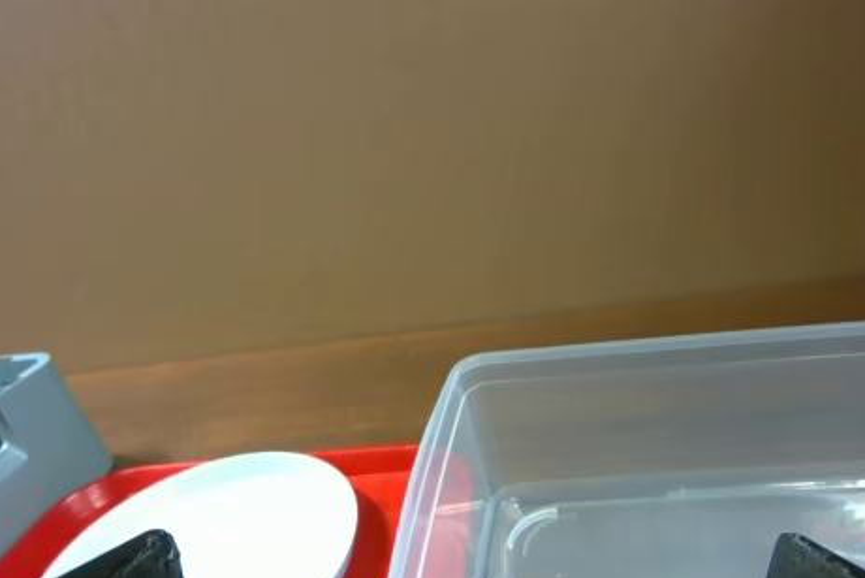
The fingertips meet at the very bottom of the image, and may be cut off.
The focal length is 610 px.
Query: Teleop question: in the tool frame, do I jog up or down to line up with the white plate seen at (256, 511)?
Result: down
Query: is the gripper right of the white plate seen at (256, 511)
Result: Yes
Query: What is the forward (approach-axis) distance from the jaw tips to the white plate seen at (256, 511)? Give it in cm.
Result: 24.0
